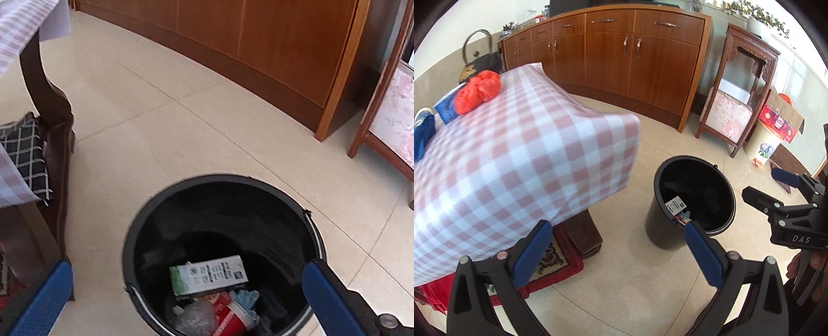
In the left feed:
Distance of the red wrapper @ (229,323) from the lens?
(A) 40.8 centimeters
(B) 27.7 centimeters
A
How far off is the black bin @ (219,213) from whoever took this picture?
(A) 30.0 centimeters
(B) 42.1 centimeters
B
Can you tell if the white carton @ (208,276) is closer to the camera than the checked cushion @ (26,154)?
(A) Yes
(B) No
A
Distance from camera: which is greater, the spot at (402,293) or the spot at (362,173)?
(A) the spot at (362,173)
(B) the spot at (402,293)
A
